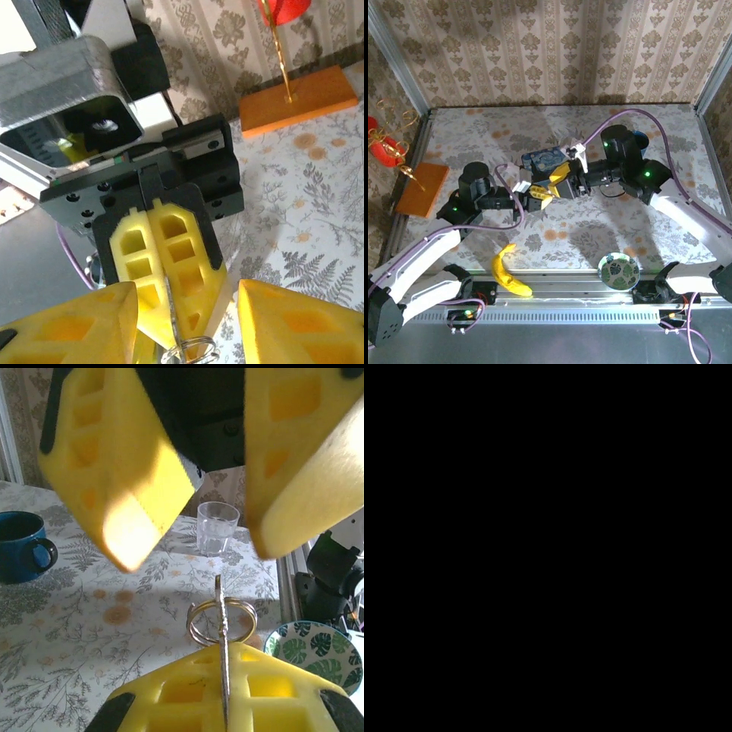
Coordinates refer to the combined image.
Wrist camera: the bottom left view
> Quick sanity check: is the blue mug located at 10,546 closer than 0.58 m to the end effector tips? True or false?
true
